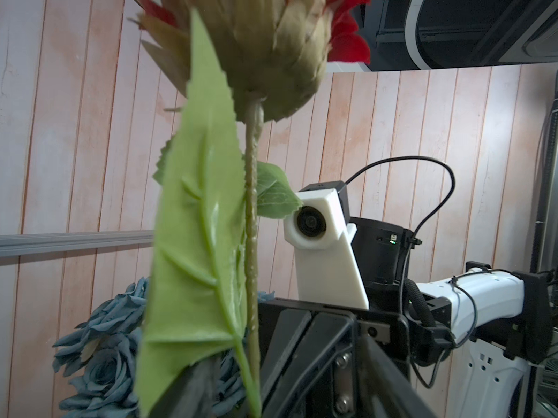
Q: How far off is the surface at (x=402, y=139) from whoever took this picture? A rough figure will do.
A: I'd estimate 69 cm.
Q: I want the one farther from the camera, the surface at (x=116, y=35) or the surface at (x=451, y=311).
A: The surface at (x=116, y=35) is more distant.
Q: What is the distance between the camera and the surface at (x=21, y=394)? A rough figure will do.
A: It's roughly 47 cm from the lens.
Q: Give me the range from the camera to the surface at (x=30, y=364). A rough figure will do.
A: I'd say 48 cm.
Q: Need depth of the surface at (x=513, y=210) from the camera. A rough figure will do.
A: Depth: 60 cm.
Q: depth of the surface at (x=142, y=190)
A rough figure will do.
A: Maybe 69 cm.
